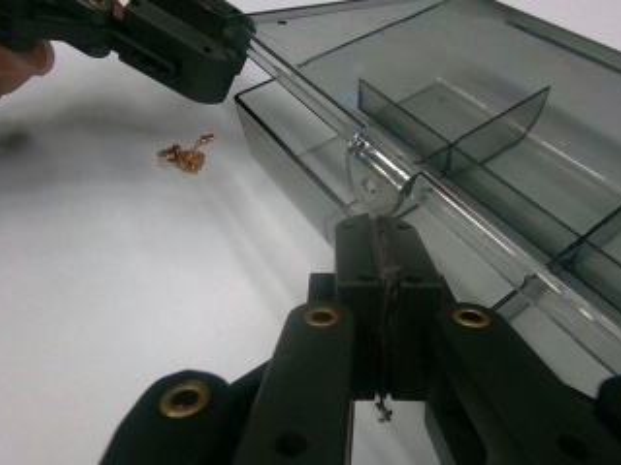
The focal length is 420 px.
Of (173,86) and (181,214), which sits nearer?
(173,86)

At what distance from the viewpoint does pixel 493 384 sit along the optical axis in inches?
2.14

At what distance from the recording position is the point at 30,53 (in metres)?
0.149

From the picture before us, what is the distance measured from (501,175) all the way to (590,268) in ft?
0.208

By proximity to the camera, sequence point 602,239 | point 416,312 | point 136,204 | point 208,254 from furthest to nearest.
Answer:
point 136,204 > point 208,254 > point 602,239 > point 416,312

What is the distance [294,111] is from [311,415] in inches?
6.12

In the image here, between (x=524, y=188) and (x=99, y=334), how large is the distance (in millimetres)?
181

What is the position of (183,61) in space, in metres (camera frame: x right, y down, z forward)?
(-0.044, -0.060, 0.147)

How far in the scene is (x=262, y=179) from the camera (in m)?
0.201

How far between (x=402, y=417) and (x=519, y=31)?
0.537 ft

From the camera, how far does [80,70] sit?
28.3cm

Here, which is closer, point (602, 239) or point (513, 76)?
point (602, 239)

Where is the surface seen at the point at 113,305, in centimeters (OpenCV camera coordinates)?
(-7.7, 2.8, 16.8)

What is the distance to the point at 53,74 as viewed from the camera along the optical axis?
28.3 cm

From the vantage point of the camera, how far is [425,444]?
0.124 meters

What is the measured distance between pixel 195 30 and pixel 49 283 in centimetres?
11.8

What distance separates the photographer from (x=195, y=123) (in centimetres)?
23.5

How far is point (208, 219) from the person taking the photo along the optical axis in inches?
7.48

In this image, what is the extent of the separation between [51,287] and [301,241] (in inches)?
4.10

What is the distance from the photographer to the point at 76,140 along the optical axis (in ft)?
0.776

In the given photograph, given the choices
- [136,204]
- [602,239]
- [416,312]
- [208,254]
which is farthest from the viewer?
[136,204]

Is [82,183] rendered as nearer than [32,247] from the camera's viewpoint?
No

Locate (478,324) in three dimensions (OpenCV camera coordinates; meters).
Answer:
(0.028, 0.015, 0.068)
